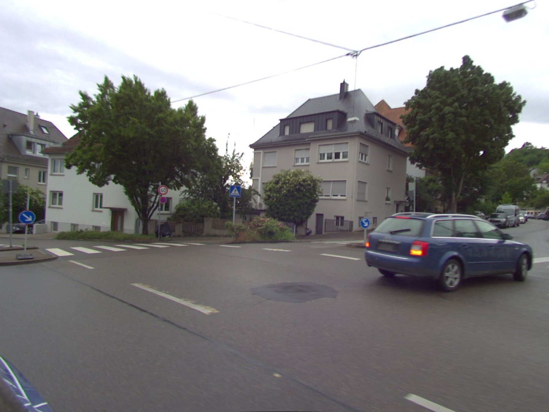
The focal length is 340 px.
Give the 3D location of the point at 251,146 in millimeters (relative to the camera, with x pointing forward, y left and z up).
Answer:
(35562, 2372, 5996)

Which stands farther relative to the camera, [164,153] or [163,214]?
[163,214]

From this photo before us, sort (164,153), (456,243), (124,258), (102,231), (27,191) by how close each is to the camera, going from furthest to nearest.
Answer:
(27,191)
(102,231)
(164,153)
(124,258)
(456,243)

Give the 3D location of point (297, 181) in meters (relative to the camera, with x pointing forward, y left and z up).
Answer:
(24.23, -1.62, 1.67)

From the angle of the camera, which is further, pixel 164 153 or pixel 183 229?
pixel 183 229

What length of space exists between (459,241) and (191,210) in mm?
27469

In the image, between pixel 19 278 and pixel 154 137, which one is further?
pixel 154 137

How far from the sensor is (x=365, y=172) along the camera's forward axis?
28.3m

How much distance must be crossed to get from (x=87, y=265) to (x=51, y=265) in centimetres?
123

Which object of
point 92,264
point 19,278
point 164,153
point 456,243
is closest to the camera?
point 456,243

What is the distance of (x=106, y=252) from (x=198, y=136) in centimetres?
1072

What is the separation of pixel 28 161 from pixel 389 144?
124 feet

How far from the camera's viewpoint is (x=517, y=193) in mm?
66053

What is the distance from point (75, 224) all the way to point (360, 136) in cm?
2634

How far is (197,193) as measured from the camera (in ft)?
98.7

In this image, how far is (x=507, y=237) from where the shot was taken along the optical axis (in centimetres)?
726

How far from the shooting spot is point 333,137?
28134mm

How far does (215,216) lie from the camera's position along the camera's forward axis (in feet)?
91.2

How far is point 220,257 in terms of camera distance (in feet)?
36.6

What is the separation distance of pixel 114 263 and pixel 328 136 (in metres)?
21.5

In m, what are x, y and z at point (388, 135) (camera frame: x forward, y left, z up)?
(33.02, -11.11, 6.68)

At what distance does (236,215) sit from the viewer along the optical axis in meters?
33.1

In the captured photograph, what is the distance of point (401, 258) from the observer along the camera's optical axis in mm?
6265
